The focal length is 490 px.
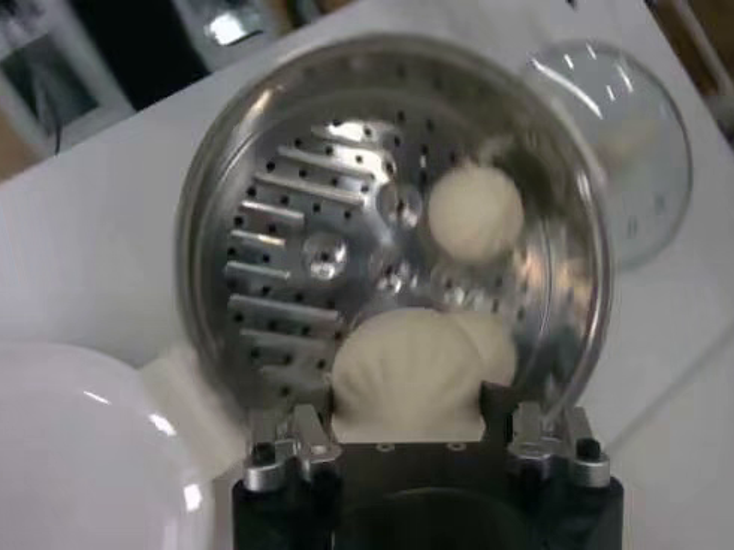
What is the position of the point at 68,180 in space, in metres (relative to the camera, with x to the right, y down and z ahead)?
(-0.287, -0.091, 0.483)

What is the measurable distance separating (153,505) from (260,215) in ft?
0.976

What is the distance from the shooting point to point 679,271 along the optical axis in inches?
24.17

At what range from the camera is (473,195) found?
14.12 inches

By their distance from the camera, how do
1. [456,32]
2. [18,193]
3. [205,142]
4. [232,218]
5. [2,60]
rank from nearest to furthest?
[205,142], [232,218], [18,193], [456,32], [2,60]

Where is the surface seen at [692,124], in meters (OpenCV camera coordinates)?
(0.437, -0.201, 0.640)

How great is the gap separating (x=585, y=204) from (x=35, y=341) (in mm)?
489

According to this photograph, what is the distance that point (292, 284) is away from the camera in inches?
14.54

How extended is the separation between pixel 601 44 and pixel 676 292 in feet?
1.095

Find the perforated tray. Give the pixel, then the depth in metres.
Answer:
(295,224), 0.374 metres

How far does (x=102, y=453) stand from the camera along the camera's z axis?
454 mm

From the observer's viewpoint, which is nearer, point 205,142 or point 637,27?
point 205,142

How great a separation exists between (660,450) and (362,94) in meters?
0.477

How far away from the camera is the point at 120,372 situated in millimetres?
452

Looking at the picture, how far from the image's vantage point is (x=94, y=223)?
483 mm

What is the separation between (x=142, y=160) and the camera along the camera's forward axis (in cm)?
50.0

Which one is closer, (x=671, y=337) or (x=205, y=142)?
(x=205, y=142)

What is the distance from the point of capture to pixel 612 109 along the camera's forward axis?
615 millimetres
